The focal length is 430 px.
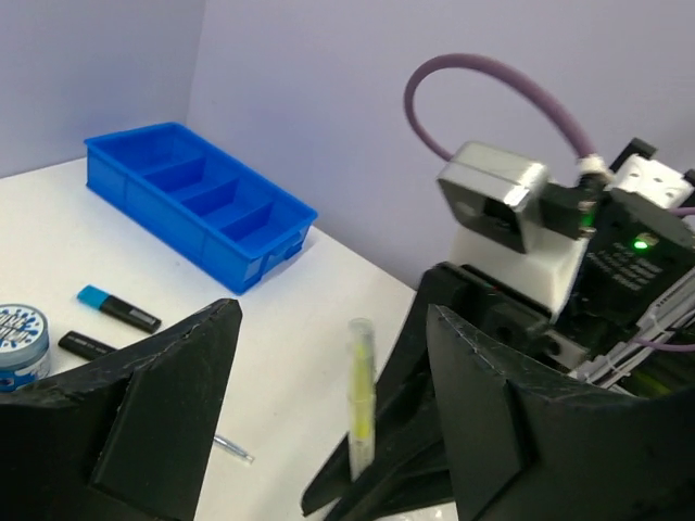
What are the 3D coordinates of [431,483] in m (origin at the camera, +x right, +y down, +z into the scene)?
(0.040, 0.103, 0.199)

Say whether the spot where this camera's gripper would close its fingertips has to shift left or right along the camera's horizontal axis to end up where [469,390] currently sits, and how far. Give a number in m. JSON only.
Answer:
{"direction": "right", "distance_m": 0.032}

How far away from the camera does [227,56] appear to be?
0.835 metres

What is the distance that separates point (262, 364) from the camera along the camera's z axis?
0.575m

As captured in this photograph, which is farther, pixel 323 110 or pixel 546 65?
pixel 323 110

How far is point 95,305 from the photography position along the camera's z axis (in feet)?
1.753

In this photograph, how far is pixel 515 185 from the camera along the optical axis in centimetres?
16.4

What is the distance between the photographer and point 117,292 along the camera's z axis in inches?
22.54

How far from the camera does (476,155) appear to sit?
17.8 centimetres

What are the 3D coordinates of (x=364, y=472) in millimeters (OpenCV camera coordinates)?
(7, 88, 178)

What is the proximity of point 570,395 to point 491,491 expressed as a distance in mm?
25

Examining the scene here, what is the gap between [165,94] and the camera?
85.1 centimetres

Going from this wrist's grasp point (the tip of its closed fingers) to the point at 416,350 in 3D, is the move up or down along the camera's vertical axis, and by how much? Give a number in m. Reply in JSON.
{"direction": "down", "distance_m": 0.023}

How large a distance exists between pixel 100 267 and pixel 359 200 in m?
0.472

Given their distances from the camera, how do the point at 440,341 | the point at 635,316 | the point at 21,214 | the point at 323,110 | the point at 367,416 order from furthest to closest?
1. the point at 323,110
2. the point at 21,214
3. the point at 635,316
4. the point at 367,416
5. the point at 440,341

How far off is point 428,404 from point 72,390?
5.71 inches

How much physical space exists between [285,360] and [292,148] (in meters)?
0.459

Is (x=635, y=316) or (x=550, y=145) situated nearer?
(x=635, y=316)

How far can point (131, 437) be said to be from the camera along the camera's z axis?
0.077 m

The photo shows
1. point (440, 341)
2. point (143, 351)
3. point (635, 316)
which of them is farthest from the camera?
point (635, 316)

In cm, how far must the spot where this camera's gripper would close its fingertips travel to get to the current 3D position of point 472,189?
7.6

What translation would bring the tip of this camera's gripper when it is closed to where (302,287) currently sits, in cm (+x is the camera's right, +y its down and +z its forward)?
(-7.0, 2.2, 57.2)

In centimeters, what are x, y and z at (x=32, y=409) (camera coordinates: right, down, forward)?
(-4.0, 1.8, 5.3)

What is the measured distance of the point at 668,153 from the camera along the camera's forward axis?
2.010ft

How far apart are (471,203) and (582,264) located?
91mm

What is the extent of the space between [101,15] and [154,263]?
0.390 metres
